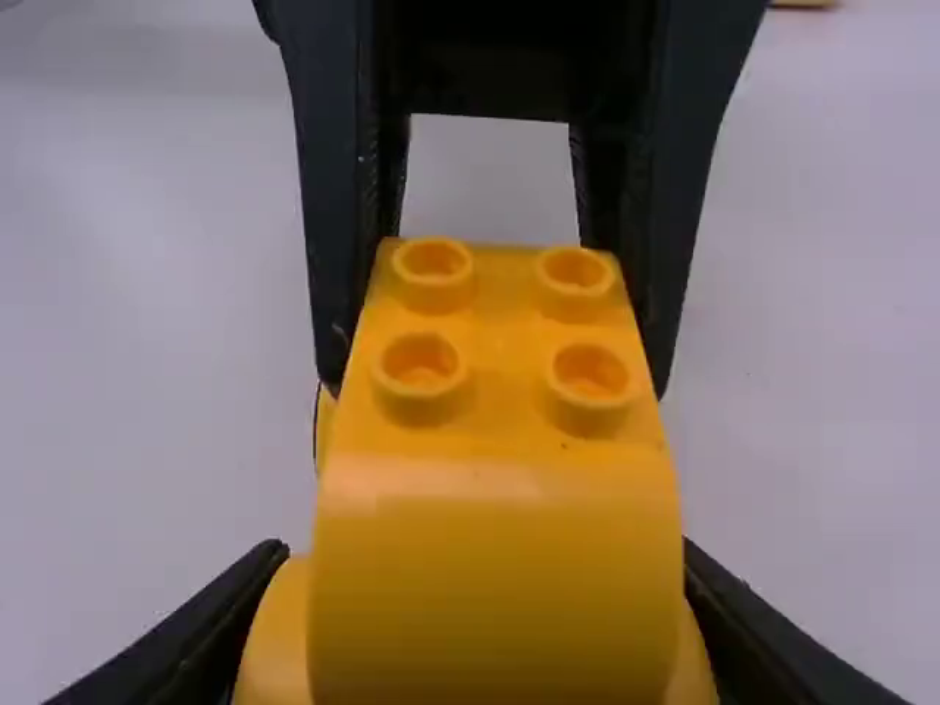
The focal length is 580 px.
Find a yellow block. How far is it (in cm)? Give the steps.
Position in the image: (497, 557)
Opposite edges: (325, 472), (671, 472)
Span in pixels = 671 - 325 = 346 px
Physical span ≈ 3.4 cm
Distance = focal length * physical span / span in pixels = 580 * 3.4 / 346 = 5.7 cm
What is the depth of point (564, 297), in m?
0.07
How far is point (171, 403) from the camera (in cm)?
13.6
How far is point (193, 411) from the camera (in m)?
0.13
